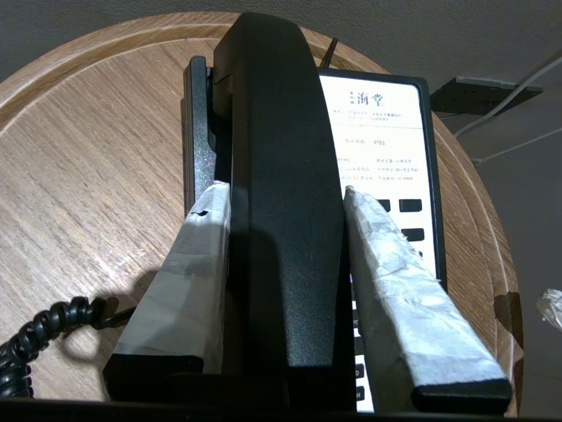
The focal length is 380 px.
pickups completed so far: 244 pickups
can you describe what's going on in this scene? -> a gripper with two pale, wrapped fingers is positioned around the black handset of a desk phone. the phone sits on a round wooden table, with a coiled cord off to the left and a dark grey floor beyond the table's edge.
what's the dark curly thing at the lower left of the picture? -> a coiled phone cord
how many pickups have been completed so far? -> 244 pickups have been completed so far.
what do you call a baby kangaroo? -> a joey
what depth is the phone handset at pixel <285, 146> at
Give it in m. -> 0.109 metres
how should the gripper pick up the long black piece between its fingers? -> close the fingers evenly on both sides and lift it gently so the cord doesn't get tugged.
